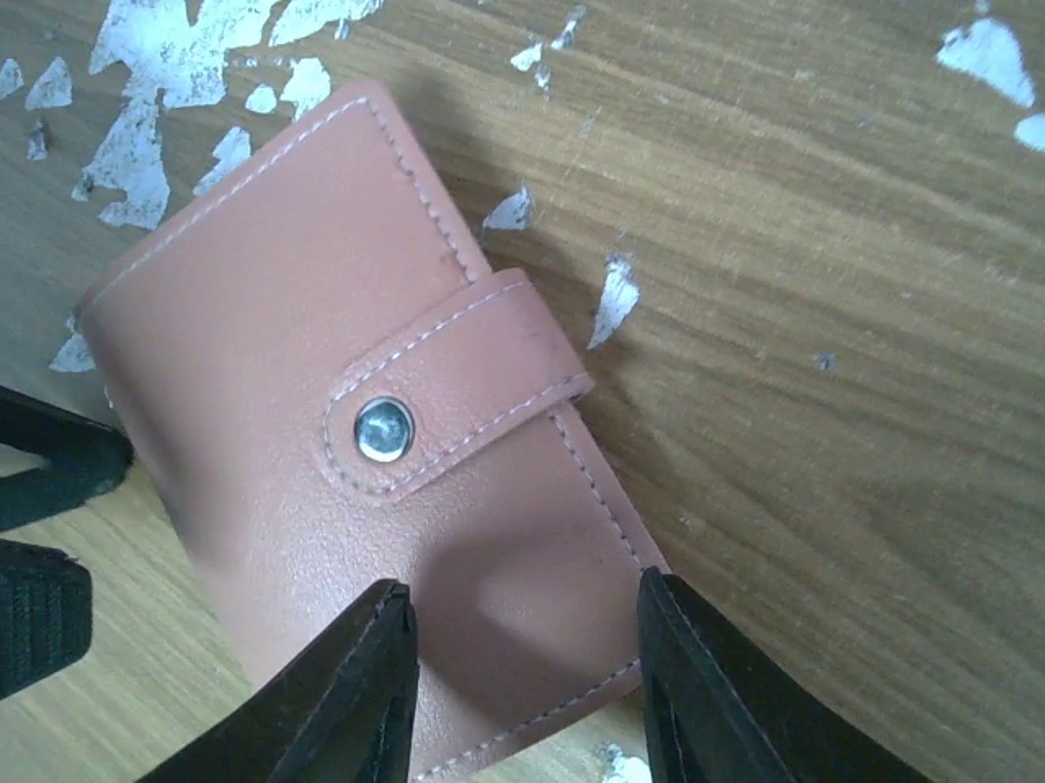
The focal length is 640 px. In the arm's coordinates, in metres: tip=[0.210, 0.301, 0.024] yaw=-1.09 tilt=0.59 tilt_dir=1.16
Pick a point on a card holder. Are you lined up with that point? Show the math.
Card holder: pixel (343, 398)
Going straight down, the gripper lands at: (528, 613)
Offset right in the image ~ -0.028 m
Offset up in the image ~ 0.033 m
Image right, in the arm's axes = (cos(yaw), sin(yaw)) = (cos(-1.09), sin(-1.09)) = (0.462, -0.887)
Image up, in the arm's axes = (-sin(yaw), cos(yaw)) = (0.887, 0.462)
Move = offset right * image right + offset up * image up = -0.028 * (0.462, -0.887) + 0.033 * (0.887, 0.462) = (0.016, 0.040) m
Goal = tip + move = (0.210, 0.301) + (0.016, 0.040) = (0.226, 0.341) m
Distance to move = sqrt(0.016**2 + 0.040**2) = 0.043 m
Lined up (within 0.02 m)? 0.043 >= 0.02, so no
